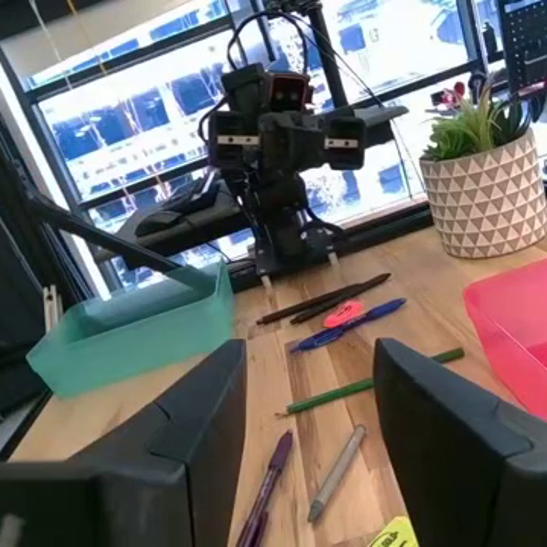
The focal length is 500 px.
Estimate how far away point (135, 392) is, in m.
0.58
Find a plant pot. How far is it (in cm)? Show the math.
Location: (483, 187)
Opposite edges: (477, 153), (502, 255)
Size in pixels = sqrt((502 - 477)^2 + (255 - 153)^2) = 105 px
Actual size ≈ 12.7 cm
Distance from the camera = focal length * actual size / size in pixels = 500 * 12.7 / 105 = 60.5 cm
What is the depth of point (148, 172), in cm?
346.8
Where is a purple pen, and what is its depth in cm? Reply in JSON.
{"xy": [278, 462], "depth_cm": 37.2}
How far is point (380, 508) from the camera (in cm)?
30.8
